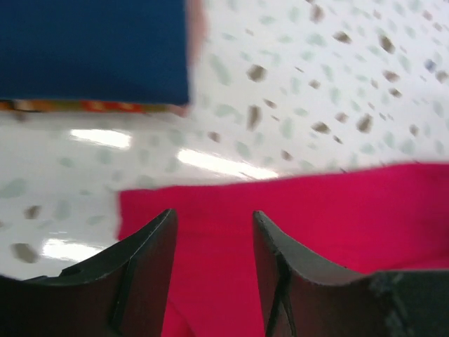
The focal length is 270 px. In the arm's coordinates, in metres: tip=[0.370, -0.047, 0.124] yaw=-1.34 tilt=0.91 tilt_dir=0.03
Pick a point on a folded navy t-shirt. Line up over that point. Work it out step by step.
Folded navy t-shirt: pixel (91, 49)
Going straight down, the gripper lands at: (190, 202)
Gap right in the picture ~ -0.069 m
Gap up in the picture ~ 0.095 m
Picture right, in the arm's axes = (cos(yaw), sin(yaw)) = (cos(-1.34), sin(-1.34)) = (0.229, -0.973)
Picture up, in the arm's axes = (-sin(yaw), cos(yaw)) = (0.973, 0.229)
Move = gap right * picture right + gap up * picture up = -0.069 * (0.229, -0.973) + 0.095 * (0.973, 0.229) = (0.077, 0.089) m
New position = tip + move = (0.370, -0.047) + (0.077, 0.089) = (0.447, 0.042) m
Distance to move = sqrt(0.077**2 + 0.089**2) = 0.118 m
Already lined up (within 0.02 m)? 0.118 >= 0.02, so no
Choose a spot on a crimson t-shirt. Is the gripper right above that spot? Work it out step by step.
Crimson t-shirt: pixel (337, 232)
Going straight down, the gripper lands at: (190, 202)
Gap right in the picture ~ 0.158 m
Gap up in the picture ~ -0.033 m
Picture right, in the arm's axes = (cos(yaw), sin(yaw)) = (cos(-1.34), sin(-1.34)) = (0.229, -0.973)
Picture up, in the arm's axes = (-sin(yaw), cos(yaw)) = (0.973, 0.229)
Move = gap right * picture right + gap up * picture up = 0.158 * (0.229, -0.973) + (-0.033) * (0.973, 0.229) = (0.004, -0.161) m
New position = tip + move = (0.370, -0.047) + (0.004, -0.161) = (0.374, -0.208) m
Distance to move = sqrt(0.004**2 + (-0.161)**2) = 0.161 m
Lined up (within 0.02 m)? 0.161 >= 0.02, so no
